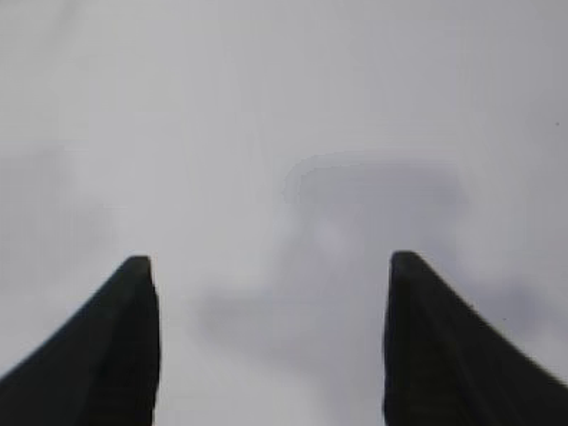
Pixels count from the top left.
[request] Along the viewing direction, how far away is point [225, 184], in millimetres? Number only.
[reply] 412
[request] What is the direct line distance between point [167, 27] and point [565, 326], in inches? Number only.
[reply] 12.1
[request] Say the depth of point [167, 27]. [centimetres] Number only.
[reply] 47.1
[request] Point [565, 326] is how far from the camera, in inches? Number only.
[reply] 15.5
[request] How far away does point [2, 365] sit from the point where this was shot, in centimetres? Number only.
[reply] 34.4
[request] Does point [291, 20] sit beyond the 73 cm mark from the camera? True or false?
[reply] false
